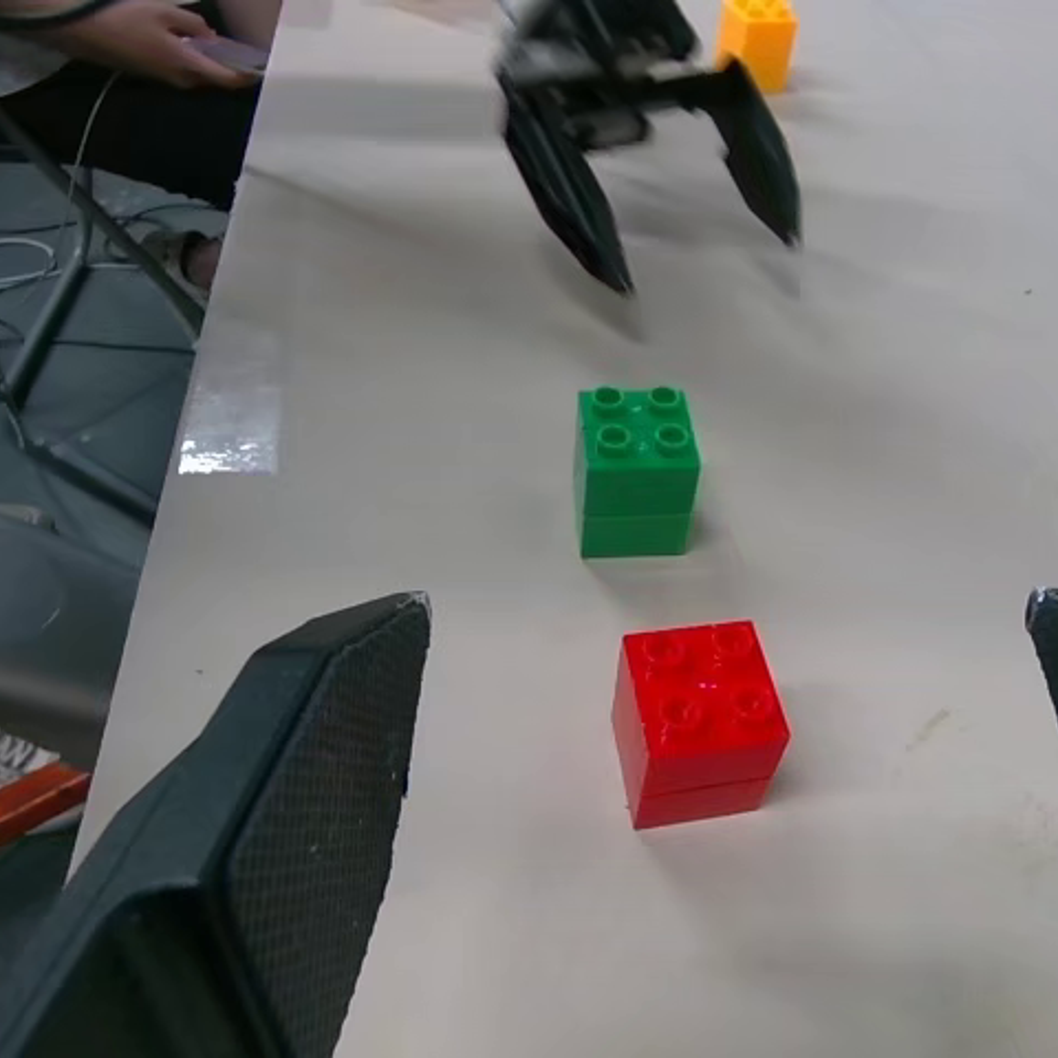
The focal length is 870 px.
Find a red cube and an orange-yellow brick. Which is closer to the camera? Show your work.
Red cube: pixel (699, 726), depth ~ 17.8 cm
Orange-yellow brick: pixel (770, 49), depth ~ 44.6 cm
Depths: 17.8 < 44.6
Answer: red cube
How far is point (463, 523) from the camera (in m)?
0.250
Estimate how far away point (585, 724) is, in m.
0.212
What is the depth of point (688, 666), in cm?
18.6
